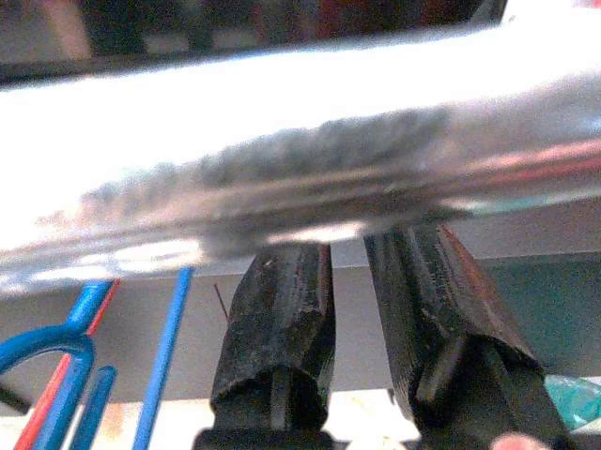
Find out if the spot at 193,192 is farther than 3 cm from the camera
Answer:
Yes.
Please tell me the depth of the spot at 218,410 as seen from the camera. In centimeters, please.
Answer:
Relative to the camera, the spot at 218,410 sits at a depth of 5.7 cm.
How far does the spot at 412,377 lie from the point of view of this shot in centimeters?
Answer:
The spot at 412,377 appears at a camera distance of 6.3 cm.
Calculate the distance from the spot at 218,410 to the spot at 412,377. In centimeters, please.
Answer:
The 3D distance between the spot at 218,410 and the spot at 412,377 comes to 3.2 cm.
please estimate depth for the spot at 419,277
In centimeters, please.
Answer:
From where the picture was taken, the spot at 419,277 is about 6.4 cm away.
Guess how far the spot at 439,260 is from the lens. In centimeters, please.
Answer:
The spot at 439,260 is at a depth of 6.5 cm.
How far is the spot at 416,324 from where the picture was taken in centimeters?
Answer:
The spot at 416,324 lies at roughly 6.2 cm from the camera.
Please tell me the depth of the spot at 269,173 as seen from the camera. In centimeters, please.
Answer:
Along the camera's viewing axis, the spot at 269,173 is 6.0 cm out.
